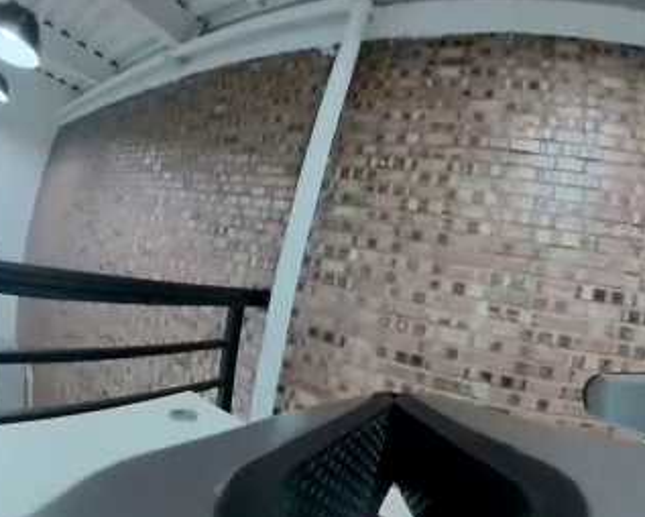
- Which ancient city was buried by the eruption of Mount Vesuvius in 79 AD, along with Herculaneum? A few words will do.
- Pompeii
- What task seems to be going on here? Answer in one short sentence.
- No clear task is visible; the gripper just appears empty near a white surface.
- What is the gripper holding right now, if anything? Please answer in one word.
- Nothing
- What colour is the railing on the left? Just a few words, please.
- Black
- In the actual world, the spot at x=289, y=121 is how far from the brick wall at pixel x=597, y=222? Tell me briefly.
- I get 1.528 metres.
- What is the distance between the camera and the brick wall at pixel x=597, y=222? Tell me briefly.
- I'd say 0.826 metres.
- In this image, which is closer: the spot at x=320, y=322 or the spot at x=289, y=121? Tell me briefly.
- Pretty sure it's the spot at x=320, y=322.
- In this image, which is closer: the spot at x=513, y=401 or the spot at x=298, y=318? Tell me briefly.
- The spot at x=513, y=401 is closer to the camera.
